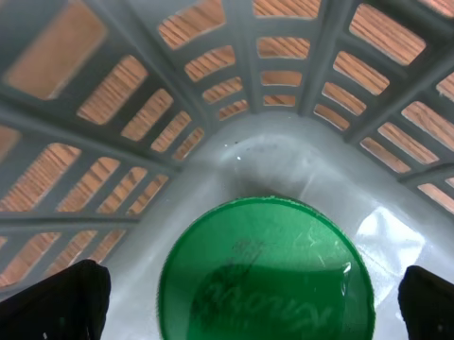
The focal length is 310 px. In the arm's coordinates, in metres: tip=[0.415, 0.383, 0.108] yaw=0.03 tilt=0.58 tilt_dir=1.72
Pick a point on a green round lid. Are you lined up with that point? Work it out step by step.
Green round lid: at (265, 279)
Where the gripper would land: (248, 279)
Offset right in the image ~ 0.006 m
Offset up in the image ~ 0.002 m
Image right, in the arm's axes = (cos(yaw), sin(yaw)) = (cos(0.03), sin(0.03)) = (1.000, 0.030)
Image up, in the arm's axes = (-sin(yaw), cos(yaw)) = (-0.030, 1.000)
Move = offset right * image right + offset up * image up = 0.006 * (1.000, 0.030) + 0.002 * (-0.030, 1.000) = (0.006, 0.002) m
New position = tip + move = (0.415, 0.383) + (0.006, 0.002) = (0.421, 0.385) m
Distance to move = sqrt(0.006**2 + 0.002**2) = 0.006 m
Lined up (within 0.02 m)? 0.006 < 0.02, so yes
